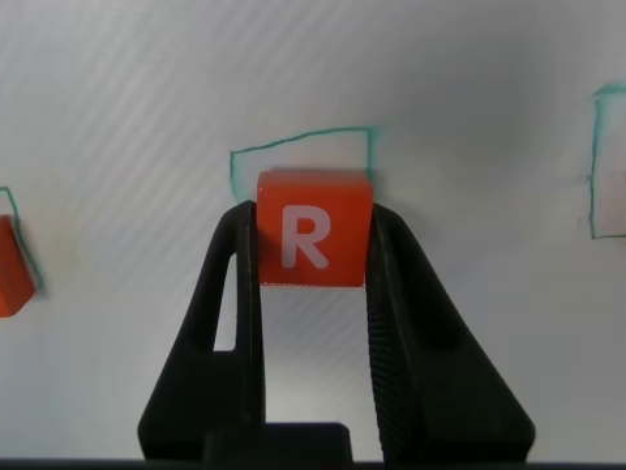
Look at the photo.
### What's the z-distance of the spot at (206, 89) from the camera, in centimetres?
11.4 cm

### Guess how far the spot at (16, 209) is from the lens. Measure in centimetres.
12.2 cm

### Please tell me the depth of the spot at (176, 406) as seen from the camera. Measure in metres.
0.068 m

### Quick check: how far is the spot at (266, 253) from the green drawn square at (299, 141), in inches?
1.4 in

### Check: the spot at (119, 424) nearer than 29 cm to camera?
Yep

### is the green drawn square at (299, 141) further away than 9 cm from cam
Yep

